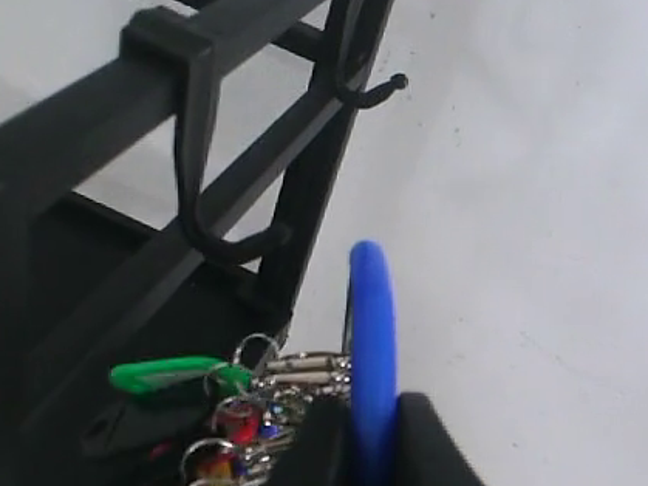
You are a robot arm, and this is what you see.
Q1. Check whether the distance from the camera to the surface at x=487, y=87 exceeds 200 millimeters. Return a boolean.
A1. True

Q2. checking depth order, the J-shaped hook at pixel x=192, y=160 or the surface at x=330, y=30 nearer the camera?
A2. J-shaped hook at pixel x=192, y=160

Q3. depth from camera for the surface at x=463, y=41
Use millimetres.
A3. 369

Q4. Not the pixel distance, the real one: how far is the surface at x=330, y=30 from the J-shaped hook at pixel x=192, y=160 (millimetres)?
A4. 95

Q5. Give the 3D distance separating the surface at x=194, y=56 and the surface at x=487, y=87. Use millimetres.
A5. 262

Q6. How far away does the surface at x=549, y=112 sit from the point where this was shot (millimetres)?
A6. 372

